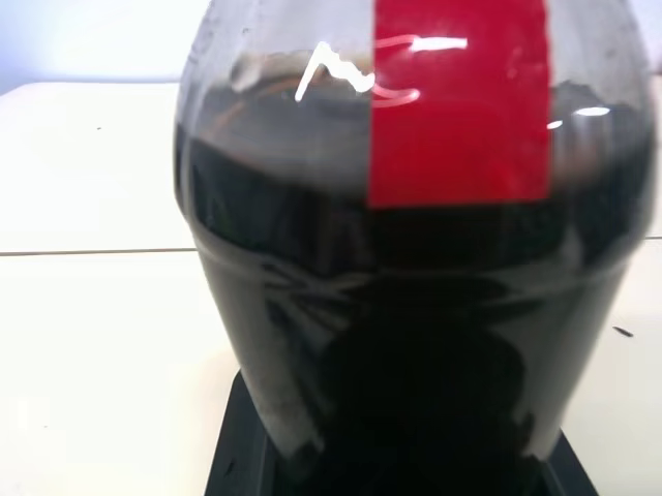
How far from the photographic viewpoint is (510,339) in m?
0.105

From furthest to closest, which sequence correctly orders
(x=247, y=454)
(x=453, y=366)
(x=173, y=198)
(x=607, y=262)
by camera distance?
(x=173, y=198)
(x=607, y=262)
(x=453, y=366)
(x=247, y=454)

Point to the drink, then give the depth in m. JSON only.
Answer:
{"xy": [414, 342], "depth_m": 0.098}

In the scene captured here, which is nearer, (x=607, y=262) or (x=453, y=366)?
(x=453, y=366)

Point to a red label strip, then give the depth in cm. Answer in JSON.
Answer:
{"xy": [460, 103], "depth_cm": 14.6}

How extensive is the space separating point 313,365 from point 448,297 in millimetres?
38

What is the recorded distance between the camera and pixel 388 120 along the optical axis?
0.136 m

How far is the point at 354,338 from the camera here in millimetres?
99

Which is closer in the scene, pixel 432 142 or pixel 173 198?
pixel 432 142

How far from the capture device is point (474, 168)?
0.436 feet

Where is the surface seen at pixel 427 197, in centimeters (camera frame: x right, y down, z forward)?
(2.9, -1.6, 12.4)

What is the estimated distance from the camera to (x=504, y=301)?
0.369 feet

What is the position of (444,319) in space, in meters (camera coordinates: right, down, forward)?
(0.028, 0.017, 0.101)

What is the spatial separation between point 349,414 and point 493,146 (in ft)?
0.342

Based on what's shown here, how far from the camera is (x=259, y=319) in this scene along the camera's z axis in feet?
0.367

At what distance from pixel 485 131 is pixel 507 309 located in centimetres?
6.7

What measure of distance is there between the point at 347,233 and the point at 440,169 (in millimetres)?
39

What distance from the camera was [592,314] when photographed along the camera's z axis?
5.46 inches

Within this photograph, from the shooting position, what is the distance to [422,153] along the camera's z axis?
129mm
